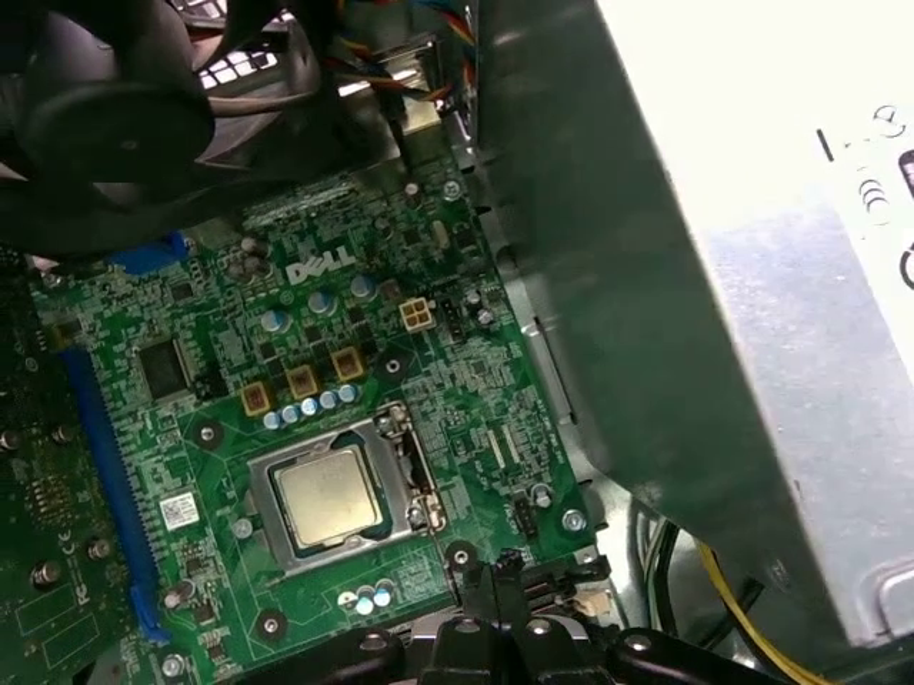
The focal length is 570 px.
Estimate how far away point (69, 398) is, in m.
0.201
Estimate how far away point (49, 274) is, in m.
0.217
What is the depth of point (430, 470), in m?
0.211
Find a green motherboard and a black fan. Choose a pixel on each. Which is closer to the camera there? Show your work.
Green motherboard: at (319, 386), depth ≈ 21.0 cm
Black fan: at (119, 153), depth ≈ 12.3 cm
Comparison: 12.3 < 21.0
Answer: black fan
